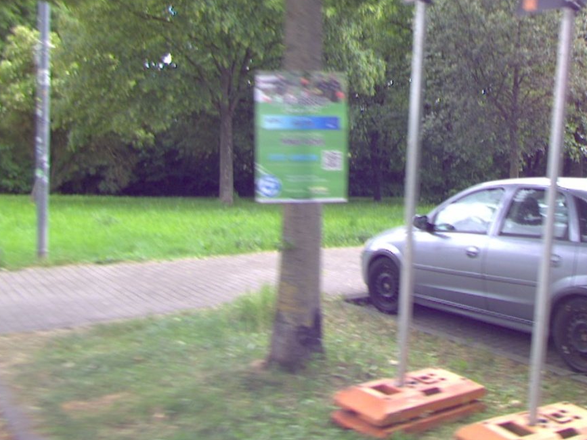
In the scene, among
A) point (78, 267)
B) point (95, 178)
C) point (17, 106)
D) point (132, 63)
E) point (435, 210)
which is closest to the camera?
point (435, 210)

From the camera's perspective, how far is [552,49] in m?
17.0

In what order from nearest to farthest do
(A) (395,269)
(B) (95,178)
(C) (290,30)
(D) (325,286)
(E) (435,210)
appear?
(C) (290,30), (E) (435,210), (A) (395,269), (D) (325,286), (B) (95,178)

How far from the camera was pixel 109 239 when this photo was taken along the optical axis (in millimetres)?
10508

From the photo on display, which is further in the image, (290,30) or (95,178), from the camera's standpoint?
(95,178)

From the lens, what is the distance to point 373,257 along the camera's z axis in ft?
23.5

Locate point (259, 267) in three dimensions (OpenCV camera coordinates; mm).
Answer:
(-403, 599, 9014)

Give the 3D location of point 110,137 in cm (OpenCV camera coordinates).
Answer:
(-744, -334, 2909)

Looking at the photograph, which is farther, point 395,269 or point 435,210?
point 395,269

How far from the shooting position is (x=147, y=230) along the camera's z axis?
37.0 ft

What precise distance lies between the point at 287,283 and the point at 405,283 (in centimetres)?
160

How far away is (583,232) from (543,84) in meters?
13.4

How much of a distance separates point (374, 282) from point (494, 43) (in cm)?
1262

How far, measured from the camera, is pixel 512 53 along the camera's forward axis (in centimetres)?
1692

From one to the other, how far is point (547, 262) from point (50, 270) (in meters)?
5.99

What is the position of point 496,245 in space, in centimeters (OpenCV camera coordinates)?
(174, 21, 556)

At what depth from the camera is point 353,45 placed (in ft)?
79.6

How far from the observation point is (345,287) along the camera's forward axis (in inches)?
301

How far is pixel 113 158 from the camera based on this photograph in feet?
97.8

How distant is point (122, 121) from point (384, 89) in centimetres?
1986

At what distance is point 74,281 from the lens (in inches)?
316

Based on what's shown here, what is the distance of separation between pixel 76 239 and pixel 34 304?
342 cm

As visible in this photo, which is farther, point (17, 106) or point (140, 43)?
point (17, 106)
